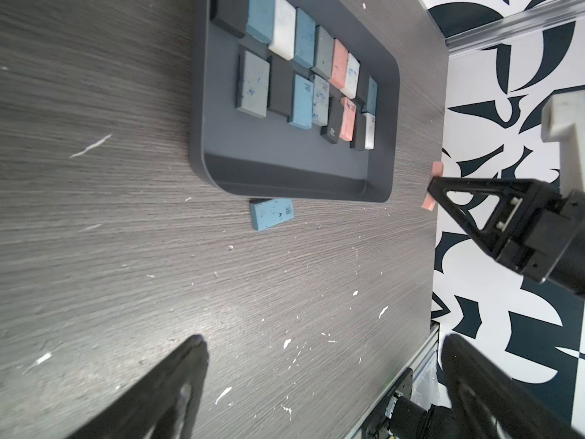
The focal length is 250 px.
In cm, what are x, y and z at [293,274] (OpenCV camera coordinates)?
(0.3, 5.8, 28.1)

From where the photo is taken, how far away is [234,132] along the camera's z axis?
0.217 metres

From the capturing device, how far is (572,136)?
0.158 m

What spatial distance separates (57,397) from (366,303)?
0.356 m

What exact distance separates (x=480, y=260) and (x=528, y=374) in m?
0.271

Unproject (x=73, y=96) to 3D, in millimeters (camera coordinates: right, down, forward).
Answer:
(-123, -66, 152)

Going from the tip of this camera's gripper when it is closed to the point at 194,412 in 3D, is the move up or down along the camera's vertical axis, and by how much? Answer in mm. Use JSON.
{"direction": "down", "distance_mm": 18}

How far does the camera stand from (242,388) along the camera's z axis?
0.825ft

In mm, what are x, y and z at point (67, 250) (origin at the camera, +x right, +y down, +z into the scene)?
(-129, 16, 159)

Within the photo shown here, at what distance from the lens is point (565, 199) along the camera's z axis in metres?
0.139

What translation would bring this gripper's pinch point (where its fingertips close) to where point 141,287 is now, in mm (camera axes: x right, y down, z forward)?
(-115, -4, 89)

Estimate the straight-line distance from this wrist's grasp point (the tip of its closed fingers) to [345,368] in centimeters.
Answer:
33.4

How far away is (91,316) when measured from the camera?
0.169 m

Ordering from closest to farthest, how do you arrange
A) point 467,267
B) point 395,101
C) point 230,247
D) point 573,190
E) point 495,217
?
point 573,190 < point 495,217 < point 230,247 < point 395,101 < point 467,267

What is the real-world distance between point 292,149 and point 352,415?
40.8 centimetres

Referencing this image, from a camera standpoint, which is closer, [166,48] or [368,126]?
[166,48]

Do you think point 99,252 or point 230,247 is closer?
point 99,252

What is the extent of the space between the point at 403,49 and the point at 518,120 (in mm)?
364

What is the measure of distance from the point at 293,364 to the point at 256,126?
0.253 meters

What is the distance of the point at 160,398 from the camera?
77 millimetres

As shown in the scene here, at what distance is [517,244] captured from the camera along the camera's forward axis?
15.6cm

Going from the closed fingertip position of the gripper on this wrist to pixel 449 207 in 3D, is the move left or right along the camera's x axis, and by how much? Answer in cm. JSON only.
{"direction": "right", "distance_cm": 12.5}

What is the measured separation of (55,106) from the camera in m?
0.149

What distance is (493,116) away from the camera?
556 mm

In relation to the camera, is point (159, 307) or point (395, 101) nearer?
point (159, 307)

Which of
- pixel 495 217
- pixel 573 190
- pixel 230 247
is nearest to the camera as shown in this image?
pixel 573 190
